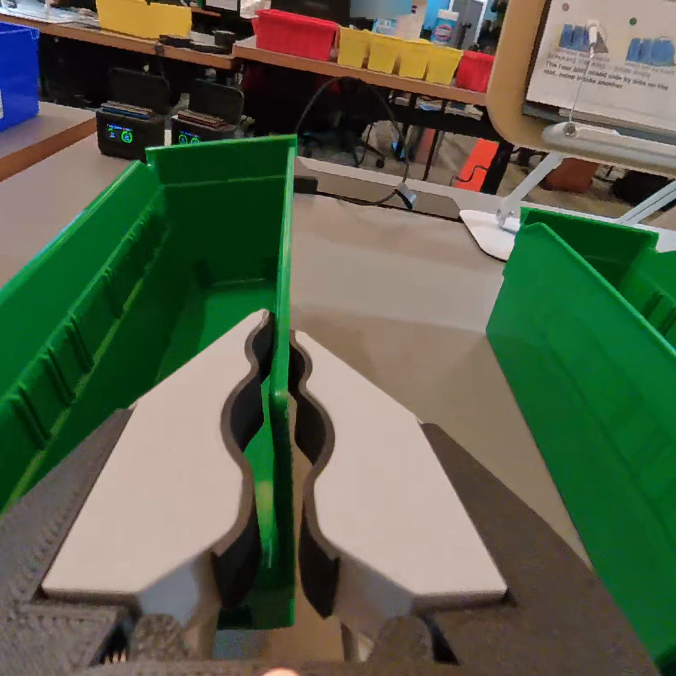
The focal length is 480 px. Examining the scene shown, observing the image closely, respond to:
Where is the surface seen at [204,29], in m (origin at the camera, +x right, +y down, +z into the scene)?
(-0.722, -1.575, 2.542)

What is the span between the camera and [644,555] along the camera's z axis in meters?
0.211

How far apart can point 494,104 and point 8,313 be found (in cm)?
48.1

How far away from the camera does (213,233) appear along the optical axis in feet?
1.125

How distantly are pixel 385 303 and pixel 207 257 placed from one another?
0.524 feet

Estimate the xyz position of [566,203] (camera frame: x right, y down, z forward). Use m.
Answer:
(1.768, -1.050, 4.180)

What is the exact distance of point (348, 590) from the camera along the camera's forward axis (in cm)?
6.9

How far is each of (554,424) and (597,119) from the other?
35.1cm

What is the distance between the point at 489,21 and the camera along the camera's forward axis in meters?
2.152

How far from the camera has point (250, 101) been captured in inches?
82.12

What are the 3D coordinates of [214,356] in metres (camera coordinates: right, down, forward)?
(-0.030, 0.005, 0.111)

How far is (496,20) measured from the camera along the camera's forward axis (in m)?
2.110

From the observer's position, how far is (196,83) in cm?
64.3

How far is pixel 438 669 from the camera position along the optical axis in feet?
0.170

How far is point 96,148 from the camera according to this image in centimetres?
61.0

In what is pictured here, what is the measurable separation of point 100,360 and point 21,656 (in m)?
0.174
